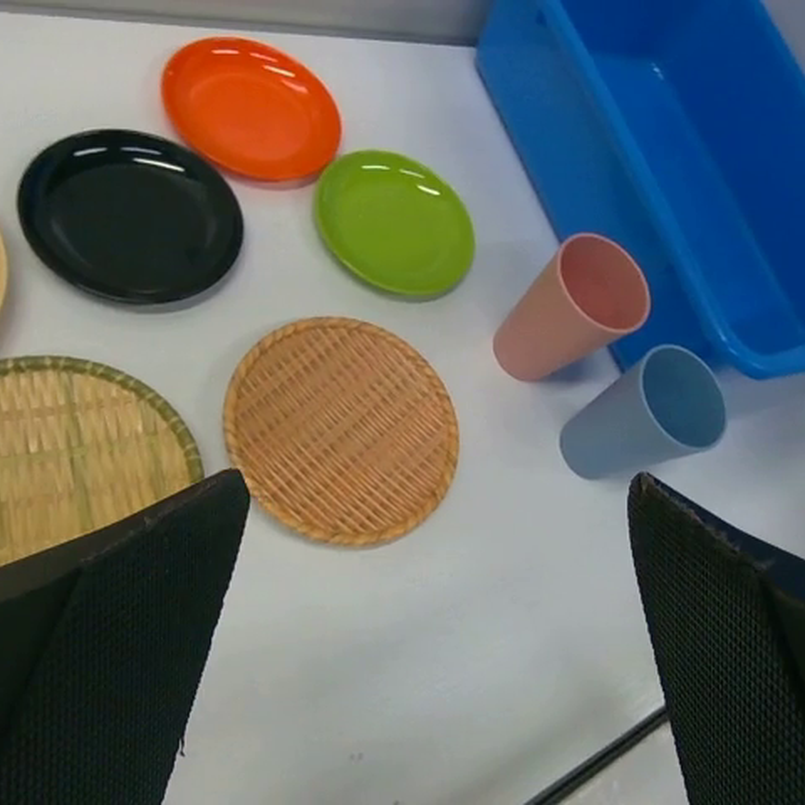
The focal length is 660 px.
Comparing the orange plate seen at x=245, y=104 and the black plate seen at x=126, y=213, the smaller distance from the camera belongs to the black plate.
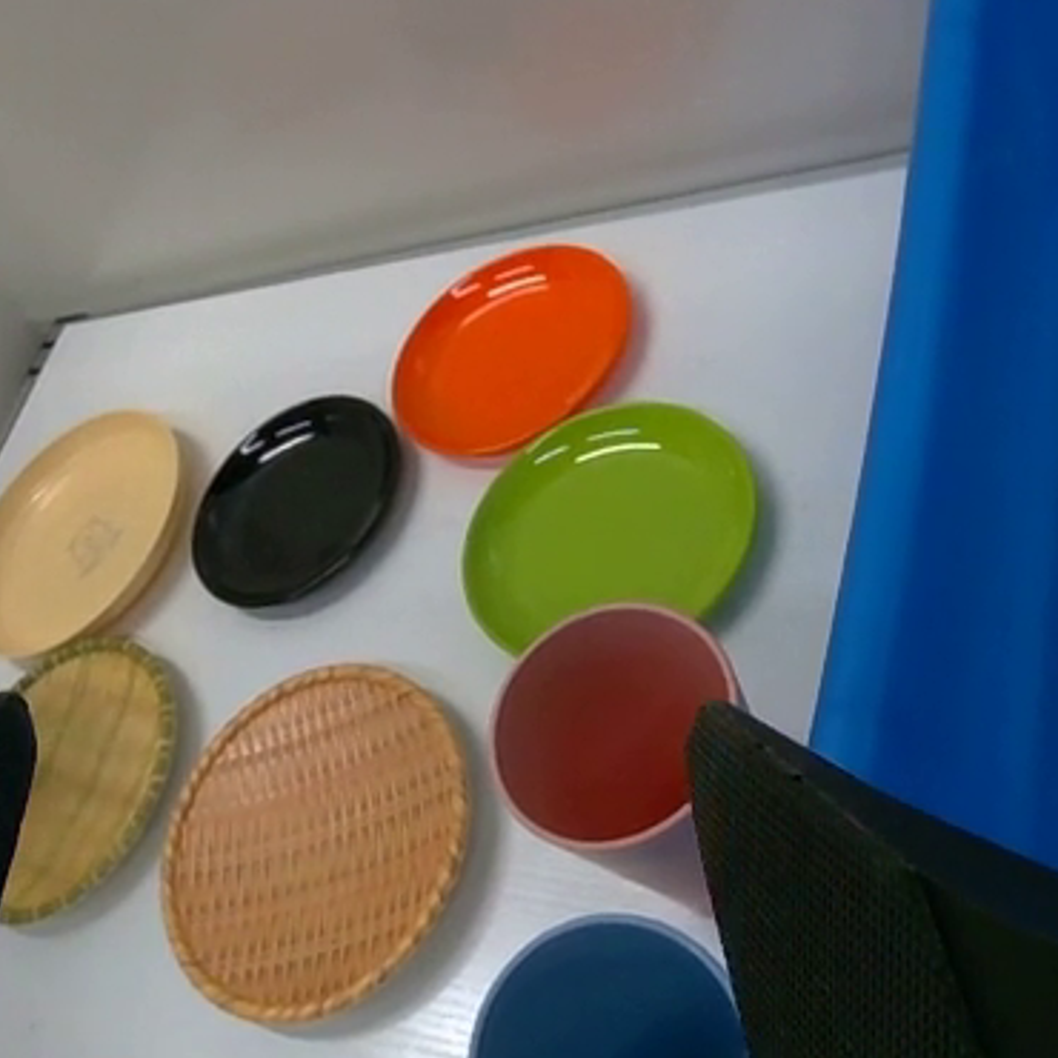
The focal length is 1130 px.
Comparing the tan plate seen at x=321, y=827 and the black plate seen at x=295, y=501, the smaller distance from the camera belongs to the tan plate.
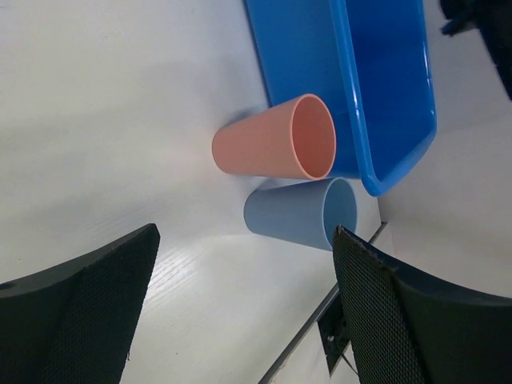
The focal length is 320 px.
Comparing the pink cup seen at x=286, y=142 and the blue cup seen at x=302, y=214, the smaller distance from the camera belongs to the pink cup.
